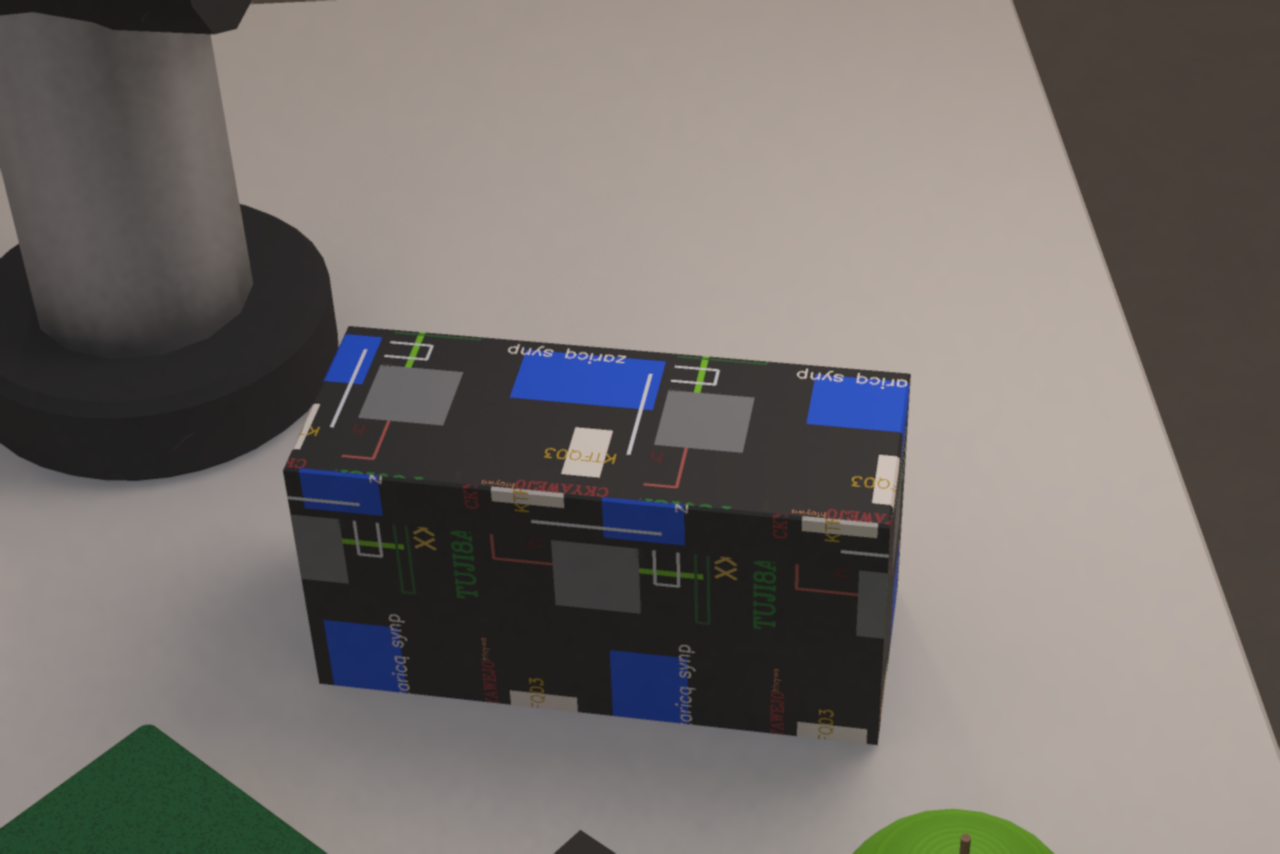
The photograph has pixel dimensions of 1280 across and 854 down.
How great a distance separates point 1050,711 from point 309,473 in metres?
0.23

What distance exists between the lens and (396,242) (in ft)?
2.87

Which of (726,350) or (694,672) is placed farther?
(726,350)

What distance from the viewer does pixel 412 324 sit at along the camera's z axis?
833 mm

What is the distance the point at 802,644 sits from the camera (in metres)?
0.64

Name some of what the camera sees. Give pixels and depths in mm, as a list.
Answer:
- box [604, 530]: 628 mm

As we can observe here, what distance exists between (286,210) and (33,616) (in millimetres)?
235

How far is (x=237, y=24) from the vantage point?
2.317 ft

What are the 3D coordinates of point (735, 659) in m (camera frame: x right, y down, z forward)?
(0.028, 0.068, 0.652)

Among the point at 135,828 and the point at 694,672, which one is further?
the point at 694,672

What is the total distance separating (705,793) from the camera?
653 millimetres

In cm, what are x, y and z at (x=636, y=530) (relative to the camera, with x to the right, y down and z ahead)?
(-0.1, 2.9, 62.6)

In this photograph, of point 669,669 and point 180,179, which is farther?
point 180,179

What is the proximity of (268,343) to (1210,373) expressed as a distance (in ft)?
4.41

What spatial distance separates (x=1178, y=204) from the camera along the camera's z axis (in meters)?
2.16

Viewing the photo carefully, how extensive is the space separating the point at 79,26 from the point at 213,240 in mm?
98

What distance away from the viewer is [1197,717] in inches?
26.40

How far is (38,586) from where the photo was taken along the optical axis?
72.9 centimetres
